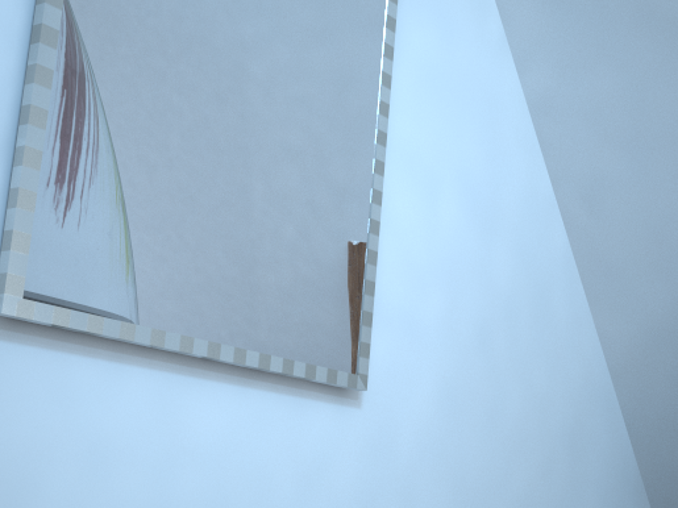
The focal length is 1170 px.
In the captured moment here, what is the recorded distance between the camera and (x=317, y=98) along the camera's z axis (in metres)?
2.60

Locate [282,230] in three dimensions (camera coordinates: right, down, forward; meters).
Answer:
(-0.12, -0.05, 2.48)

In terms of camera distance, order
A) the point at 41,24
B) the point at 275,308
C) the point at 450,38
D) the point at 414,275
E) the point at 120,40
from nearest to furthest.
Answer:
the point at 41,24 → the point at 120,40 → the point at 275,308 → the point at 414,275 → the point at 450,38

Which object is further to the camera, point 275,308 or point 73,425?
point 275,308

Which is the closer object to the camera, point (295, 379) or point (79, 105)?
point (79, 105)

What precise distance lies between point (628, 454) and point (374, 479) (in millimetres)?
1371

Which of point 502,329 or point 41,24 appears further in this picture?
point 502,329

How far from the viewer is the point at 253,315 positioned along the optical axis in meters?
2.39

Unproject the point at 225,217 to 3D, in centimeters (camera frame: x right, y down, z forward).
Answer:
(-22, -7, 235)

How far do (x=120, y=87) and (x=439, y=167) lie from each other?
1.07 metres

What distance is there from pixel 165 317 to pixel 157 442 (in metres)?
0.24

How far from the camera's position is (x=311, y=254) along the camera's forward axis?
2.54 m

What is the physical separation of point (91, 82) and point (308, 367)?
764 millimetres

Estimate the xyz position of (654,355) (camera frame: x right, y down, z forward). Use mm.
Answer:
(982, 317, 3562)

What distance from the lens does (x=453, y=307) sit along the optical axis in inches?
119

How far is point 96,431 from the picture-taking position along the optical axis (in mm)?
2104

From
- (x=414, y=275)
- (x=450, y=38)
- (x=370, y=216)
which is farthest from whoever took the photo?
(x=450, y=38)

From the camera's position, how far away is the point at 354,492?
2.65m

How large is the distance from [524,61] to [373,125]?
2.55 ft

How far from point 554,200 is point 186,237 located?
1.55 meters

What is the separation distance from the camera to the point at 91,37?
2.13m

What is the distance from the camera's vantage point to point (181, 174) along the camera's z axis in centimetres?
226

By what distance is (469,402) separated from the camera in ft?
9.98
